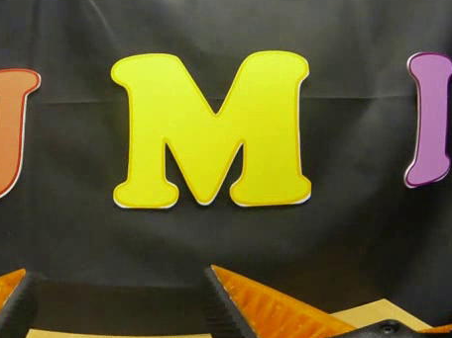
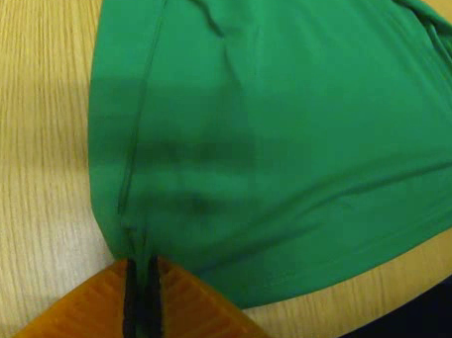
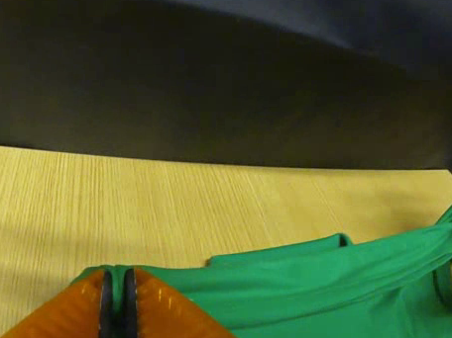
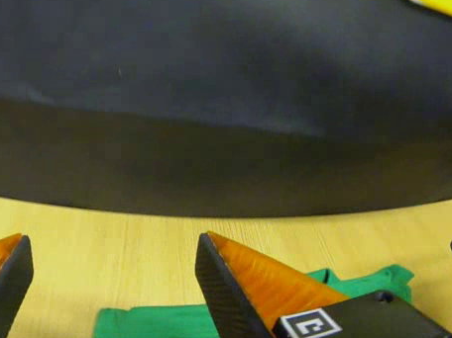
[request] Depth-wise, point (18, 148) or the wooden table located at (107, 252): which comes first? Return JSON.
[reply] {"answer": "point (18, 148)"}
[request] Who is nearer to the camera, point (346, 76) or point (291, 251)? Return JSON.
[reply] {"answer": "point (346, 76)"}
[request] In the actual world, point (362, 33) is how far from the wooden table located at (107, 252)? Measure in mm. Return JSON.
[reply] {"answer_mm": 351}
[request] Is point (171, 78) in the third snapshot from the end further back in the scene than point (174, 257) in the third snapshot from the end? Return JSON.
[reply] {"answer": true}
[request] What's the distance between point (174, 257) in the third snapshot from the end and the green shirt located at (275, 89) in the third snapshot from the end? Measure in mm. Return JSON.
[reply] {"answer_mm": 118}
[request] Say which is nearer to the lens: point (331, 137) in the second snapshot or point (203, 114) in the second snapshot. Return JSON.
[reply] {"answer": "point (203, 114) in the second snapshot"}
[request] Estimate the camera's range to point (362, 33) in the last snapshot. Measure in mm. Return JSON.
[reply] {"answer_mm": 226}
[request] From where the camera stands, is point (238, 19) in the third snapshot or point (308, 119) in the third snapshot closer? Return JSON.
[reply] {"answer": "point (238, 19) in the third snapshot"}
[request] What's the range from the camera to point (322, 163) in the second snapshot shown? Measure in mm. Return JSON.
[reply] {"answer_mm": 179}
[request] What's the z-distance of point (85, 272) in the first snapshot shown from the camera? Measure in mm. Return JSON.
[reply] {"answer_mm": 489}
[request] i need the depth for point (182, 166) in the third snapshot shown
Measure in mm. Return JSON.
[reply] {"answer_mm": 269}
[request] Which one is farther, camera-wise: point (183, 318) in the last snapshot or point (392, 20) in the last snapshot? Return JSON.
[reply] {"answer": "point (183, 318) in the last snapshot"}
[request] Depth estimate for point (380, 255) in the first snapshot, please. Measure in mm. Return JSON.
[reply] {"answer_mm": 618}
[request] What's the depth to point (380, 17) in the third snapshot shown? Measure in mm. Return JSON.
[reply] {"answer_mm": 179}
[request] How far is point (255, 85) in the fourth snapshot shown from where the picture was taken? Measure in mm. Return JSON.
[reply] {"answer_mm": 238}
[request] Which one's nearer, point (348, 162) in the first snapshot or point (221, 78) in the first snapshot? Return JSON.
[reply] {"answer": "point (221, 78) in the first snapshot"}
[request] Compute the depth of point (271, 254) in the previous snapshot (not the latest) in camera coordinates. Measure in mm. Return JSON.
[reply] {"answer_mm": 245}
